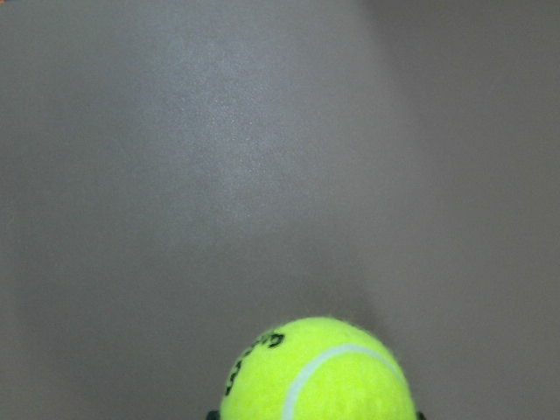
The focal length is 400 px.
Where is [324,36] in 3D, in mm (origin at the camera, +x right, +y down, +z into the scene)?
(25, -96, 225)

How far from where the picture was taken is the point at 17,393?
0.167 meters

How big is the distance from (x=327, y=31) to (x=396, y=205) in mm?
106

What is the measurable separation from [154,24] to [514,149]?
206 millimetres

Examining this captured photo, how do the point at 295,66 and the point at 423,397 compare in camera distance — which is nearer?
the point at 423,397

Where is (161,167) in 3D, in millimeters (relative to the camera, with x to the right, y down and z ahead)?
(-58, -20, 198)

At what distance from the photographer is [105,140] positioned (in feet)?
0.654

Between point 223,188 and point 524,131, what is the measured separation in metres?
0.166

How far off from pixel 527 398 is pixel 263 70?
20.4 centimetres

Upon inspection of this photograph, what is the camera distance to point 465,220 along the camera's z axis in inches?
8.00

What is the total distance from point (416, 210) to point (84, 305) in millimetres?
162

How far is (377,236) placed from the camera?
0.197 meters

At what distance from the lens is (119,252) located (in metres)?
0.186

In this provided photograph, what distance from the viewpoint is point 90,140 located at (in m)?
0.199

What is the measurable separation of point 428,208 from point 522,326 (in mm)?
71

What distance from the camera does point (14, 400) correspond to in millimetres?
166

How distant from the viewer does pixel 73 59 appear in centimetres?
20.9

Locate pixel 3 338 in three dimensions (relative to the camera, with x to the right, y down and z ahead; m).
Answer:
(-0.119, 0.056, 0.172)

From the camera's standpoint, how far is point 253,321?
0.597 feet

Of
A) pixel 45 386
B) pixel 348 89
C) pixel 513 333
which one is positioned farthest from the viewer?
pixel 348 89

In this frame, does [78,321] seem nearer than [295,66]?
Yes

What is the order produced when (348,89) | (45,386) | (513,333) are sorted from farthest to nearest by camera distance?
(348,89)
(513,333)
(45,386)
